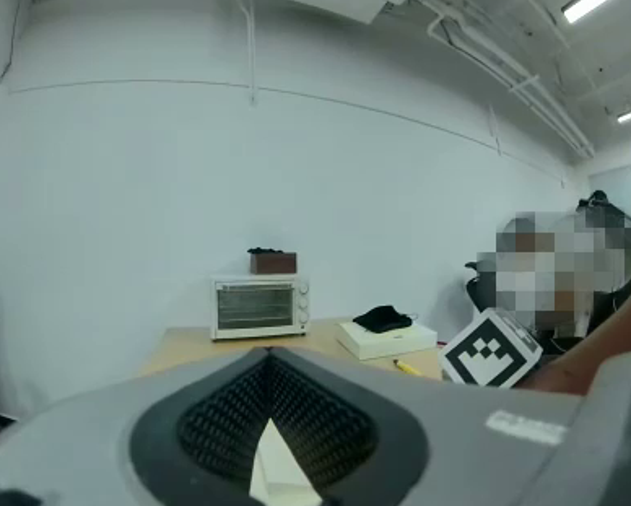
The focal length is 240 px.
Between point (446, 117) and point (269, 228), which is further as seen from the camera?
point (446, 117)

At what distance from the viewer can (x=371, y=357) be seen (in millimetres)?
815

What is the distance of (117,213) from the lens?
942 mm

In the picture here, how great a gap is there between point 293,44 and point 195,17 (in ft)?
2.34

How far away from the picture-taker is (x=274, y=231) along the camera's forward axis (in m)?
1.27

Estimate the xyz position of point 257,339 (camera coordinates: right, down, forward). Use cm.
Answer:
(-23.1, 36.6, 98.7)

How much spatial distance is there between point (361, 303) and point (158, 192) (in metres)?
1.28

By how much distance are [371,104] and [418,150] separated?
484mm

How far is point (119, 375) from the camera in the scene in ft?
3.04

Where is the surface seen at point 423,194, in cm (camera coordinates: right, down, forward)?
(78.2, -40.3, 171.6)

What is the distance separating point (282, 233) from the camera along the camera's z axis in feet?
4.22

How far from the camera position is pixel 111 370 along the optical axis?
90.9cm

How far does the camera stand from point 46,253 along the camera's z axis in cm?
77.5

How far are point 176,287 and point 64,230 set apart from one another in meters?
0.67

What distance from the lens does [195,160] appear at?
1.11m

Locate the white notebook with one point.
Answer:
(278, 461)

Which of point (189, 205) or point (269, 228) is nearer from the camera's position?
point (189, 205)

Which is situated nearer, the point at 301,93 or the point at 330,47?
the point at 301,93
